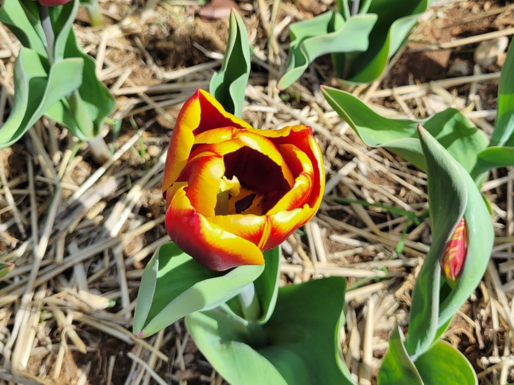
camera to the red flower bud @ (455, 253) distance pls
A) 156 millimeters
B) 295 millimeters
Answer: B)
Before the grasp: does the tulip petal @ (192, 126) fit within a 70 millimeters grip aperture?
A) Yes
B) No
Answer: A)
